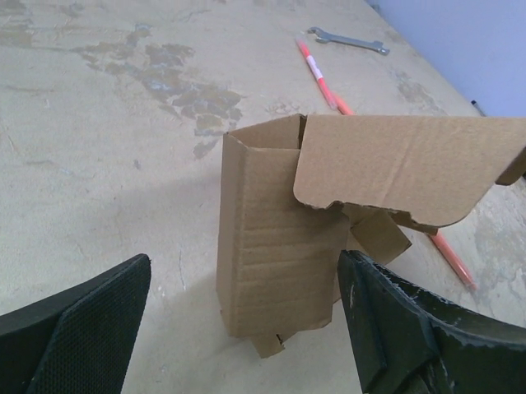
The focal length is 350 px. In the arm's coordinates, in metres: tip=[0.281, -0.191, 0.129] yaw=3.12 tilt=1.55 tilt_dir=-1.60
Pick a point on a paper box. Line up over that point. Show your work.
Paper box: at (331, 176)
Where the gripper would land: (245, 263)
Offset right in the picture ≈ 0.018 m
Offset up in the picture ≈ 0.014 m
Picture right, in the arm's axes = (cos(yaw), sin(yaw)) = (cos(3.12), sin(3.12)) = (-1.000, 0.022)
Picture up, in the arm's axes = (-sin(yaw), cos(yaw)) = (-0.022, -1.000)
Move = offset right × picture right + offset up × picture up = 0.018 × (-1.000, 0.022) + 0.014 × (-0.022, -1.000) = (-0.018, -0.014) m
New position = tip + move = (0.281, -0.191) + (-0.018, -0.014) = (0.263, -0.205) m
Length of the move = √((-0.018)² + (-0.014)²) = 0.023 m
Lined up to begin with (within 0.02 m)? 0.023 ≥ 0.02, so no
